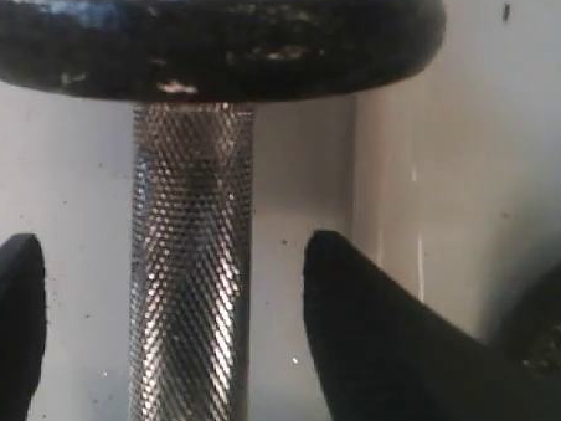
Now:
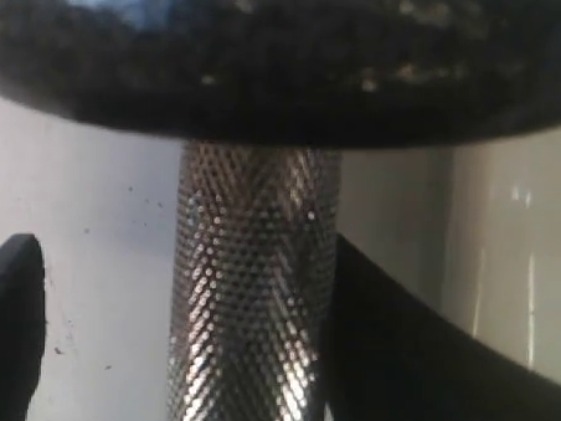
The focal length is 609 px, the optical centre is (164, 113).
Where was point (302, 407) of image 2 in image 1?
[227, 311]
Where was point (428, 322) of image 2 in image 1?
on the gripper
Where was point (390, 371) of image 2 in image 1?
on the gripper
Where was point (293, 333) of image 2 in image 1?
[218, 255]
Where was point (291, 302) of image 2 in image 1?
[215, 232]
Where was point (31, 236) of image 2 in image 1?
on the gripper
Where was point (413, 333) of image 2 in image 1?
on the gripper
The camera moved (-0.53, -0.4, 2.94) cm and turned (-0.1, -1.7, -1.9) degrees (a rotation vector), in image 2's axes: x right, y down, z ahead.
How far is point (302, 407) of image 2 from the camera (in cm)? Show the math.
In image 1: (227, 311)
Lens distortion: small
Without the rotation = (227, 311) rotated by (0.1, 1.7, 1.9) degrees = (239, 313)
Shift in y = 313 - 407 = -94 px
Pixels from centre = 313 - 113 = 200 px
Depth = (focal length * move down - pixels from centre * move ahead) / shift = (609 * (-0.4) - 200 * 2.94) / (-94) = (-243.6 - 588) / (-94) = -831.6 / (-94) = 8.8 cm
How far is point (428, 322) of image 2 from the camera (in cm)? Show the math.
In image 1: it moves with the camera, so can't triangulate
Depth: about 8.3 cm
